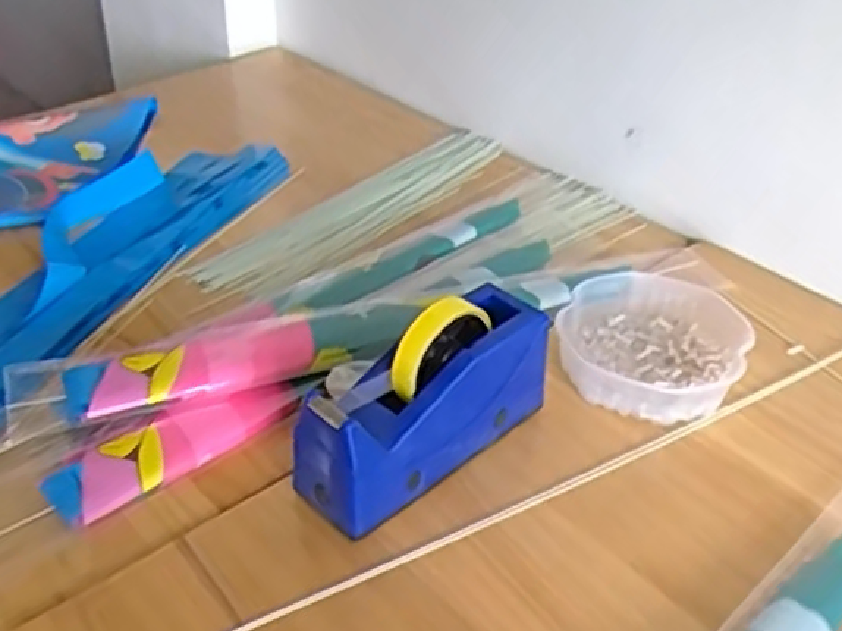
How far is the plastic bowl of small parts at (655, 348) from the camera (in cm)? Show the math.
Opposite edges: (557, 339), (756, 339)
Real size: about 16.7 cm
Apparent size = 756 - 557 = 199 px
Focal length: about 880 px
Depth = focal length * real size / apparent size = 880 * 16.7 / 199 = 73.8 cm
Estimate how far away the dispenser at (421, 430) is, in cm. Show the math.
Opposite edges: (296, 492), (548, 317)
Real size: about 22.1 cm
Apparent size = sqrt((548 - 296)^2 + (492 - 317)^2) = 307 px
Depth = focal length * real size / apparent size = 880 * 22.1 / 307 = 63.3 cm
